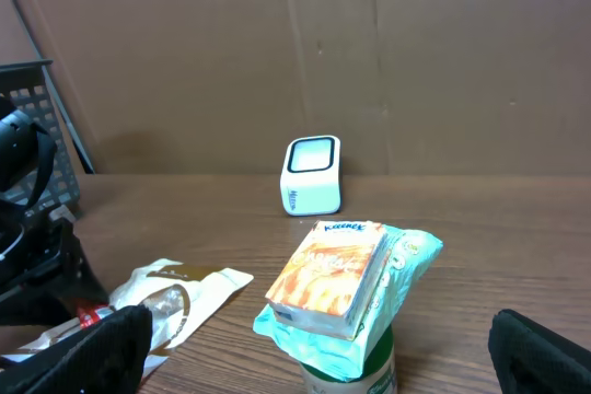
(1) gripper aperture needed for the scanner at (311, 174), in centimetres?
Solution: about 9.2 centimetres
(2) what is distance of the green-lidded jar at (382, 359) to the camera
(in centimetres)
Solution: about 22.0 centimetres
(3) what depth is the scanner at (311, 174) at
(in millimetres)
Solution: about 531 millimetres
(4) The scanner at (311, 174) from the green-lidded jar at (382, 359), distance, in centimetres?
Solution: about 34.2 centimetres
